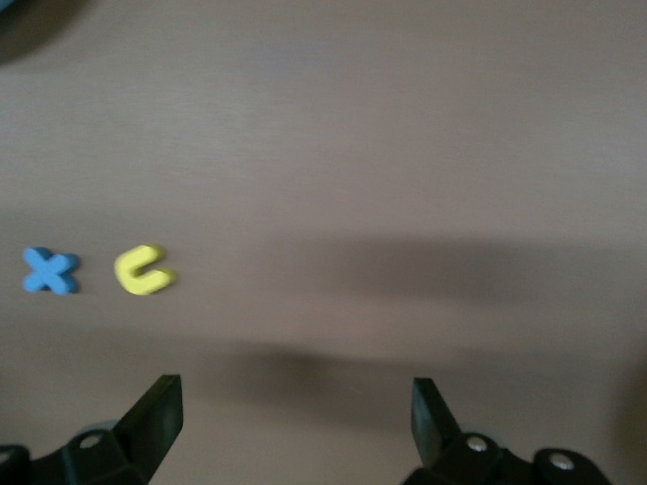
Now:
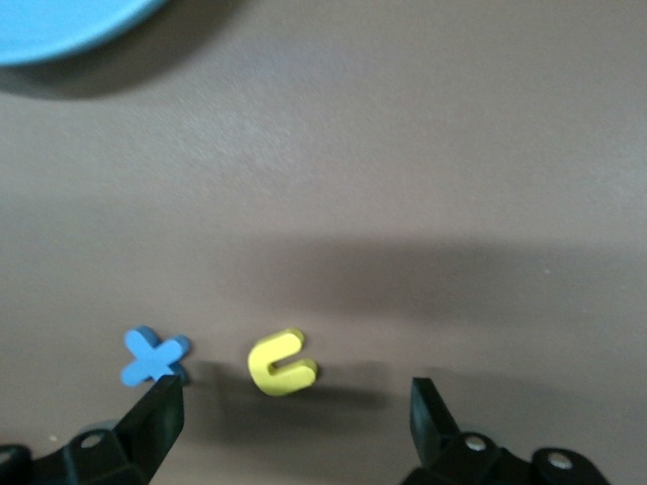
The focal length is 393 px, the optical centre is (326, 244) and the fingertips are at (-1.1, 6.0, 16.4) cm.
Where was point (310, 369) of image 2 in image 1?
[166, 275]
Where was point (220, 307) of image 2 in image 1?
[97, 229]
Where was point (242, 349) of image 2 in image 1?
[116, 261]
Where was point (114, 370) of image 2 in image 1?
[18, 279]
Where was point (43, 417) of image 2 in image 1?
out of view
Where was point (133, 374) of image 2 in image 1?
[33, 282]
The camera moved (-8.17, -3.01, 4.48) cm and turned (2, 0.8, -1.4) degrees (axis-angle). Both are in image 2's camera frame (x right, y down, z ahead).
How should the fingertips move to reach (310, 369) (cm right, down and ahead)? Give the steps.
In image 1: (166, 275)
Lens distortion: small
Without the rotation = (166, 275) rotated by (-2, -0.8, 1.4) degrees = (158, 285)
Parallax in x = 158 − 310 = -152 px
Pixels from centre = 158 − 326 = -168 px
Depth = (focal length × move right − pixels from centre × move ahead) / parallax = (393 × (-8.17) − (-168) × 4.48) / (-152) = (-3210.81 − (-752.64)) / (-152) = -2458.17 / (-152) = 16.2 cm
Right of the camera = (x − centre x) × depth / focal length = (310 − 326) × 16.2 / 393 = -0.7 cm
Down from the camera = (y − centre y) × depth / focal length = (369 − 244) × 16.2 / 393 = 5.2 cm
Offset = (right, down, depth) − fingertips = (-0.7, 5.2, 16.2) − (-1.1, 6.0, 16.4) = (0.4, -0.8, -0.2) cm
If I closed now, would that point be between the fingertips? yes
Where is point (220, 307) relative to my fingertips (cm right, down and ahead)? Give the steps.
In image 1: (97, 229)
Lens distortion: small
Without the rotation = (97, 229) rotated by (-2, -0.8, 1.4) degrees = (90, 237)
Parallax in x = 90 − 220 = -130 px
Pixels from centre = 90 − 326 = -236 px
Depth = (focal length × move right − pixels from centre × move ahead) / parallax = (393 × (-8.17) − (-236) × 4.48) / (-130) = (-3210.81 − (-1057.28)) / (-130) = -2153.53 / (-130) = 16.6 cm
Right of the camera = (x − centre x) × depth / focal length = (220 − 326) × 16.6 / 393 = -4.5 cm
Down from the camera = (y − centre y) × depth / focal length = (307 − 244) × 16.6 / 393 = 2.7 cm
Offset = (right, down, depth) − fingertips = (-4.5, 2.7, 16.6) − (-1.1, 6.0, 16.4) = (-3.4, -3.3, 0.2) cm
If I closed now, would that point be between the fingertips? no
